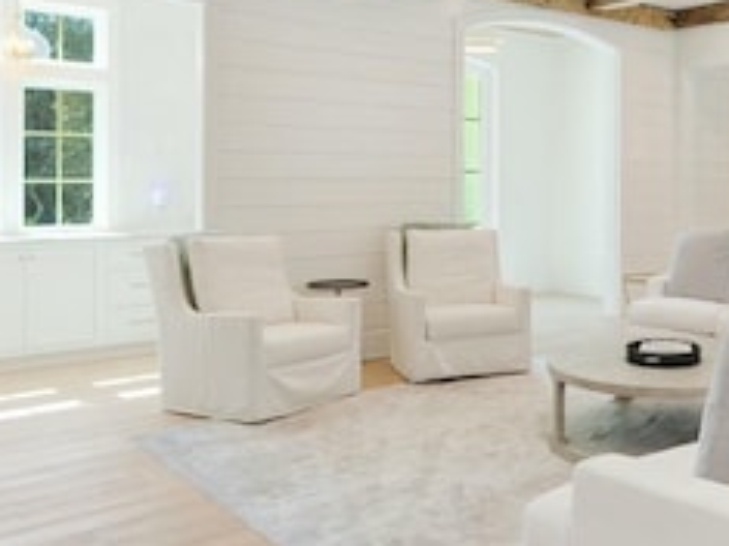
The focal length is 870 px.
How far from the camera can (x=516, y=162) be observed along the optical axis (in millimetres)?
9064

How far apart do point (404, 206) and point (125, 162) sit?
2.22 m

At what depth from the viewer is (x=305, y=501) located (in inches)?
145

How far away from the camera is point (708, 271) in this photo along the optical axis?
17.5ft

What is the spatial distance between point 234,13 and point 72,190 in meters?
2.20

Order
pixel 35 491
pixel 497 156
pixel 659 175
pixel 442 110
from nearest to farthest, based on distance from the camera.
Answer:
pixel 35 491 < pixel 442 110 < pixel 659 175 < pixel 497 156

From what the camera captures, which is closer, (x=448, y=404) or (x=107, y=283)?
(x=448, y=404)

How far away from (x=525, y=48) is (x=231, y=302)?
4986mm

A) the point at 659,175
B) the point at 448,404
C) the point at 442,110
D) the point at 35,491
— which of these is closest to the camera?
the point at 35,491

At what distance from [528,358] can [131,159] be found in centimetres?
352

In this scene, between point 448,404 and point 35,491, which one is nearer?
point 35,491

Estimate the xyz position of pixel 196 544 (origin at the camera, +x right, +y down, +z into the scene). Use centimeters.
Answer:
(-51, 91, 341)

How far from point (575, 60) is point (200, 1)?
4.51 m

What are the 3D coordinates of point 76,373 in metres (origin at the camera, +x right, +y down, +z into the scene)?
(-1.72, 0.60, 6.44)

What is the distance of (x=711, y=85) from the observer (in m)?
7.62

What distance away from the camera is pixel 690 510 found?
171 centimetres

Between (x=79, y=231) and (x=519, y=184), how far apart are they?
4.13m

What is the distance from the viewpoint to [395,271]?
5.81 m

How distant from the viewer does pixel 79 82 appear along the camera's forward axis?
283 inches

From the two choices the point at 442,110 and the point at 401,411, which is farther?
the point at 442,110

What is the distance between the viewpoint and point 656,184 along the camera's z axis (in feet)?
25.0

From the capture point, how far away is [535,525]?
2.17 m

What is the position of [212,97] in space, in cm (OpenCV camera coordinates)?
(-87, -110, 572)
